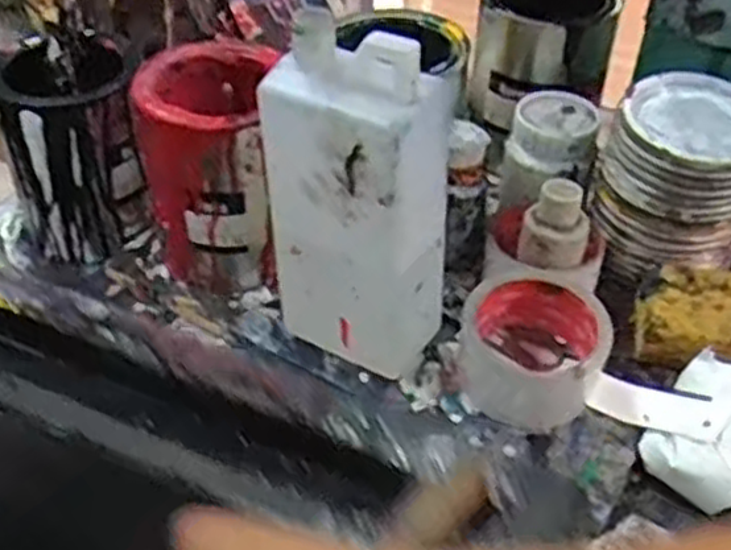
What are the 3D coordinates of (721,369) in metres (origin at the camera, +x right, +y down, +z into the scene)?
(0.223, 0.060, 0.574)

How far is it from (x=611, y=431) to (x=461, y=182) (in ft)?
0.642

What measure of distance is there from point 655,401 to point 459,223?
0.184m

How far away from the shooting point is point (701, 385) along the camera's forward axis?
0.572 meters

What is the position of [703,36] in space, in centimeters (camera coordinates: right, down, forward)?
(24.0, -16.9, 65.3)

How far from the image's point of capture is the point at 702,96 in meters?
0.640

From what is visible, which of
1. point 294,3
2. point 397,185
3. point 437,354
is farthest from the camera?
point 294,3

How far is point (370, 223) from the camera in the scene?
52.1 centimetres

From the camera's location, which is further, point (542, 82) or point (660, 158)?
point (542, 82)

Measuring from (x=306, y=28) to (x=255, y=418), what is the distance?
211mm

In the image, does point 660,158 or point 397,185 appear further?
point 660,158

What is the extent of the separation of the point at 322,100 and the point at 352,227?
7.7 cm

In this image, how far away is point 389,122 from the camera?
48.0 cm

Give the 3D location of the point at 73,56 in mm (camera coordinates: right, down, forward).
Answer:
(-215, -161, 671)

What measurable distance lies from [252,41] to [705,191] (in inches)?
13.15

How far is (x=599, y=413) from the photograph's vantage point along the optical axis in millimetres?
581

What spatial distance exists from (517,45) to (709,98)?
14.7 centimetres

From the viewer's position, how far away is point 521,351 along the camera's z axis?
0.616m

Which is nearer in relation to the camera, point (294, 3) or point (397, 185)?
point (397, 185)

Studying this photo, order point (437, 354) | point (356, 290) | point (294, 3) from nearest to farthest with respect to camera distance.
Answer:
1. point (356, 290)
2. point (437, 354)
3. point (294, 3)

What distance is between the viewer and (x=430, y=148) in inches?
20.16

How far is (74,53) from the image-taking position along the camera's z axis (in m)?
0.671

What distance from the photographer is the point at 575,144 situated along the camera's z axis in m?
0.643
